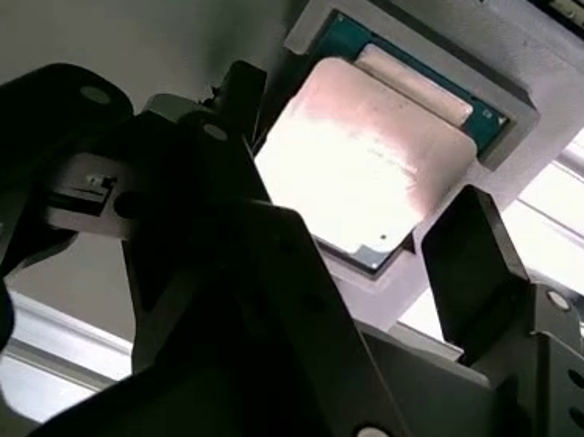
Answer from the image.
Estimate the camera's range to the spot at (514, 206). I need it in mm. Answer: 172 millimetres
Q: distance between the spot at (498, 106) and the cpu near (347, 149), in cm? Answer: 3.5 centimetres
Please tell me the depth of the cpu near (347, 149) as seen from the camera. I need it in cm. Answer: 14.1 centimetres
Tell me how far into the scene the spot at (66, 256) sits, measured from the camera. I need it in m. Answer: 0.185 metres
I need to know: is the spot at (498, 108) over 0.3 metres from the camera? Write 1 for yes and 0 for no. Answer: 0
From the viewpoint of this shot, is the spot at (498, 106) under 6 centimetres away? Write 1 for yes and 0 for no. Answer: 0
